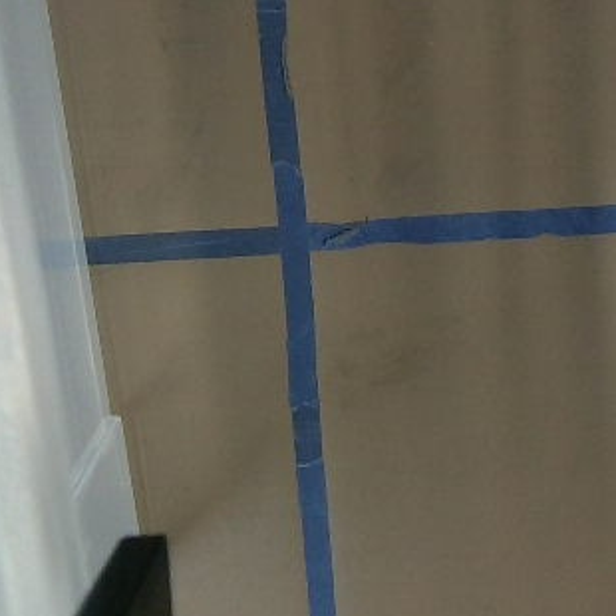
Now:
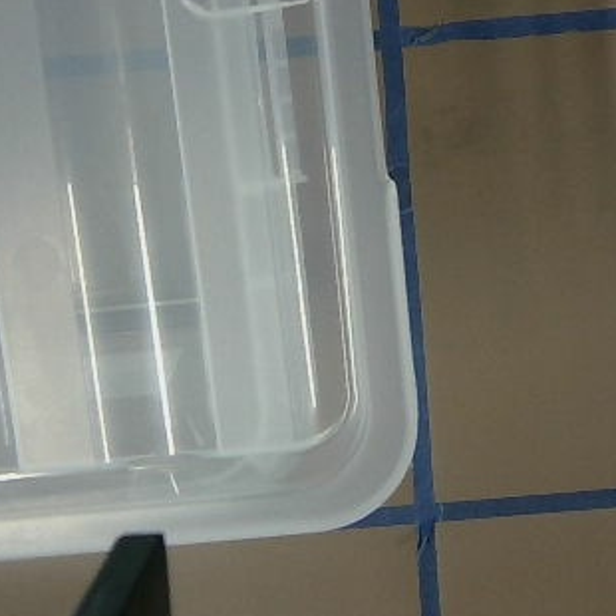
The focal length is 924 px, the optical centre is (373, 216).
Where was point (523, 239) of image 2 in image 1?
[472, 501]
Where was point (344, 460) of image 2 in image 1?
out of view
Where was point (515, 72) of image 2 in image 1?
[467, 287]
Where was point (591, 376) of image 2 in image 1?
out of view
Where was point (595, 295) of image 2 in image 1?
[565, 572]
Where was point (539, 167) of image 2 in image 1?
[496, 412]
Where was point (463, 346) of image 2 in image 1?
out of view
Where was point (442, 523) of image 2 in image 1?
out of view
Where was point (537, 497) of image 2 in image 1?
out of view
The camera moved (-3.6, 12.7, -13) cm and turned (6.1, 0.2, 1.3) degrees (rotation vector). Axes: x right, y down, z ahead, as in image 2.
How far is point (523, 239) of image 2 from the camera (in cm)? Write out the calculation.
In image 1: (472, 501)
Lens distortion: small
Without the rotation = (472, 501) rotated by (-6.1, -0.2, -1.3) degrees = (480, 610)
Disparity in y = 610 - 239 = 371 px
Pixels from centre = 610 - 216 = 394 px
Depth = (focal length * move down - pixels from centre * move ahead) / disparity = (924 * 12.7 - 394 * (-13)) / 371 = (11734.8 - (-5122)) / 371 = 16856.8 / 371 = 45.4 cm
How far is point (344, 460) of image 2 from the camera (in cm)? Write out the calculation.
In image 1: out of view, so can't triangulate
Depth: about 27.6 cm
